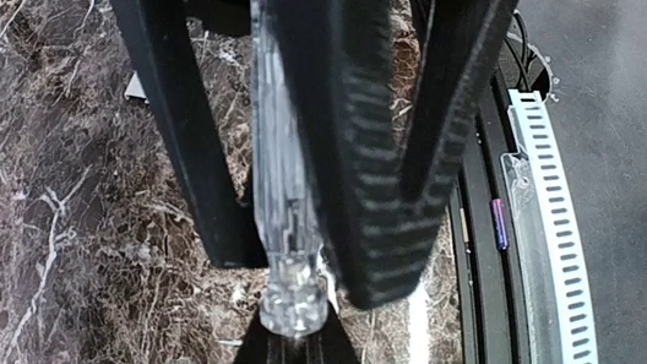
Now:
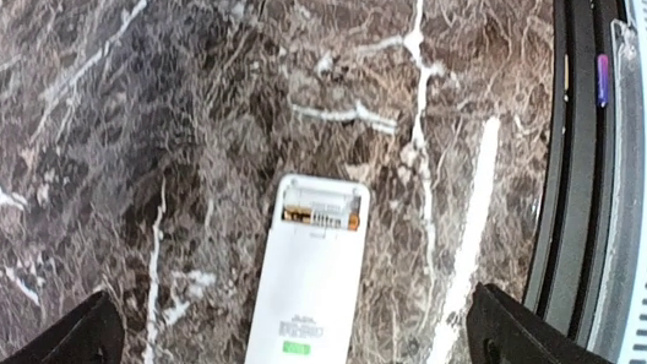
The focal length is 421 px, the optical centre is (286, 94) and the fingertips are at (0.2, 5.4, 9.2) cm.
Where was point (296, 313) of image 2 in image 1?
out of view
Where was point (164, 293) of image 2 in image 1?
out of view
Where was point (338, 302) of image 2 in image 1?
out of view
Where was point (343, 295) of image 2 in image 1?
out of view
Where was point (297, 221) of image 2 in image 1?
out of view
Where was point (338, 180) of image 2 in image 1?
out of view
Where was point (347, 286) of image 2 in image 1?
out of view
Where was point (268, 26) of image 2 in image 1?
[177, 266]
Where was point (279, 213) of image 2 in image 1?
out of view
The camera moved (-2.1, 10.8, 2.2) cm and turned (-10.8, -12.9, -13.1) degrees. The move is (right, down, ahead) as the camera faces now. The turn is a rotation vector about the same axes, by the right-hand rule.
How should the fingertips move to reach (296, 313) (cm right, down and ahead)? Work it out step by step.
In image 1: out of view, so can't triangulate
Estimated depth ~ 20.8 cm
Right of the camera ~ 0.5 cm
Down from the camera ~ 11.9 cm
From the fingertips = (right, down, depth) - fingertips = (0.5, 11.9, 20.8) - (0.2, 5.4, 9.2) = (0.3, 6.5, 11.6) cm
Would the fingertips close on that exact spot? no
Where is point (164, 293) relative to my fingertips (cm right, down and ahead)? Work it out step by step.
In image 1: out of view, so can't triangulate
Estimated depth ~ 23.3 cm
Right of the camera ~ -7.5 cm
Down from the camera ~ 12.3 cm
From the fingertips = (right, down, depth) - fingertips = (-7.5, 12.3, 23.3) - (0.2, 5.4, 9.2) = (-7.7, 6.9, 14.1) cm
Would the fingertips close on that exact spot? no
